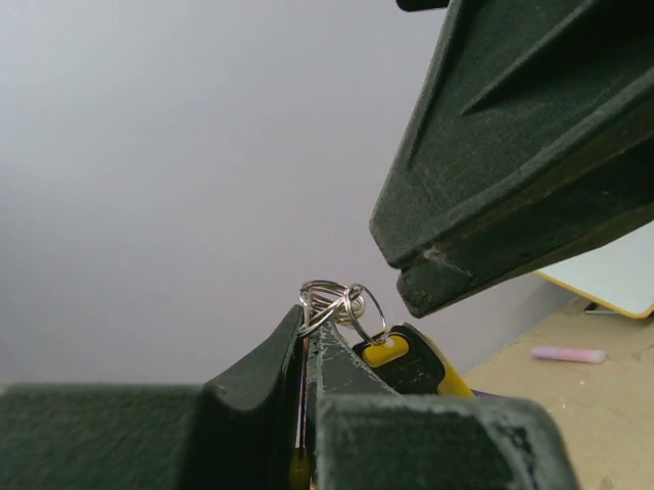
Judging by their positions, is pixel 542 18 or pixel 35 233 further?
pixel 35 233

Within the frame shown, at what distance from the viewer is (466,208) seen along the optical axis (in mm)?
72

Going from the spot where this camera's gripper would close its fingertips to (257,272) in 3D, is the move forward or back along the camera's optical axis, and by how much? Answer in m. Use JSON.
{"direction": "forward", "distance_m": 0.571}

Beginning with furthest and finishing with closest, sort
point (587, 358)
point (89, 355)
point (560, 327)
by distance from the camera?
point (560, 327), point (89, 355), point (587, 358)

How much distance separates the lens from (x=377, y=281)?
76.5 centimetres

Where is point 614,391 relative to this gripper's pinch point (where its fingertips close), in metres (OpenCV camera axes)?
(0.384, 0.165, 0.374)

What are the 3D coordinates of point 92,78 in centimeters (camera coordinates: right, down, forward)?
(-40.3, -28.7, 66.2)

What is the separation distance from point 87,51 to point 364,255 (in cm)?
59.4

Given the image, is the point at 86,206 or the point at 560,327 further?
the point at 560,327

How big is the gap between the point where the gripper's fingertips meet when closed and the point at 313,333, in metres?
0.024

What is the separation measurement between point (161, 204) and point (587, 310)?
809 millimetres

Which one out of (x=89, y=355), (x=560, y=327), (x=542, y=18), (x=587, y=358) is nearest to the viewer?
(x=542, y=18)

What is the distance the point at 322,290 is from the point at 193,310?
60.3 centimetres

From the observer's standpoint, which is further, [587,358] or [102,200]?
[102,200]

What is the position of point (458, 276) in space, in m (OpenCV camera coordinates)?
(0.033, 0.007, 0.104)

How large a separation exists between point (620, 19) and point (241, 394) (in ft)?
0.318

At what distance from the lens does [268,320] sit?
71.9 cm

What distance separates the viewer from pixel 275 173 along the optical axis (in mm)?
727

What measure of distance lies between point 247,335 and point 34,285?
1.170 ft

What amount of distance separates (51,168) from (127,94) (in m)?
0.176

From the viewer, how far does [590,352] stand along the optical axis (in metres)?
0.608

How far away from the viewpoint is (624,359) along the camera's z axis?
56.9 centimetres

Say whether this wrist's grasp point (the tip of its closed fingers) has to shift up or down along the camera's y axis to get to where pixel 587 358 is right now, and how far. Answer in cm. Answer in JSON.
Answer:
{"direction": "down", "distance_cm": 14.5}

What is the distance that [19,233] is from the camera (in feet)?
2.099

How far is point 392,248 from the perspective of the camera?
79 millimetres

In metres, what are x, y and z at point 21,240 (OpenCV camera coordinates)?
(-0.506, -0.013, 0.640)

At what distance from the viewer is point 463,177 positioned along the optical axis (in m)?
0.075
